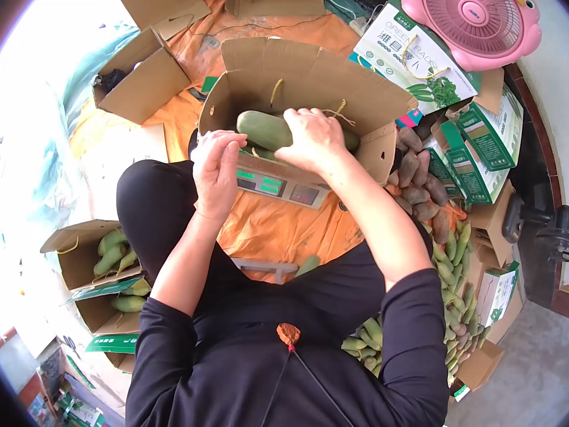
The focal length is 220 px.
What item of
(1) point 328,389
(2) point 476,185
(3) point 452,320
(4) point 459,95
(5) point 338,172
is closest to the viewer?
(1) point 328,389

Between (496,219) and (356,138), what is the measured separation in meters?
0.83

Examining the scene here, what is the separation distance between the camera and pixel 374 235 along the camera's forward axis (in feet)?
0.86

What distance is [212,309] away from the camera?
0.38 meters

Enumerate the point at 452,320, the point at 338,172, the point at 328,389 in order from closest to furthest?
the point at 328,389 < the point at 338,172 < the point at 452,320

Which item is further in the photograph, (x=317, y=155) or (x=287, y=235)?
(x=287, y=235)

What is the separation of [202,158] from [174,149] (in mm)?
522

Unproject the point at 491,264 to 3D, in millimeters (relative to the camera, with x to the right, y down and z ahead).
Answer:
(1251, 317, 842)

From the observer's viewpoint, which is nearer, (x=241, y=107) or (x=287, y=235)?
(x=241, y=107)

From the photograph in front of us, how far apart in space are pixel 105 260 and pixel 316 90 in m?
0.78

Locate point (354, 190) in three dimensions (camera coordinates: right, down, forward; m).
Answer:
(0.088, -0.029, 0.265)

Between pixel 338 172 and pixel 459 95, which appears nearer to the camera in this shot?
pixel 338 172

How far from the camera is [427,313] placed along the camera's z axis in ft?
0.64

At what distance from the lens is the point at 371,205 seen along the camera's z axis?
25.7 centimetres

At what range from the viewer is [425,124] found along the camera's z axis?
2.469 ft

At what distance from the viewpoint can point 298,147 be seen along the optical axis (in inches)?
11.86

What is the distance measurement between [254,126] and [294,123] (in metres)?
0.07

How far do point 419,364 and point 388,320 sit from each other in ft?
0.27

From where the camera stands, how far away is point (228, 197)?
0.944ft

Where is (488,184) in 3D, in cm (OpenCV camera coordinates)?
(72.9, -10.3, 51.8)

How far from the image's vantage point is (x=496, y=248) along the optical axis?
2.200 ft

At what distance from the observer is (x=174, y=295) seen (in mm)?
276

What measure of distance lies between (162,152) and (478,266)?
1.69 m
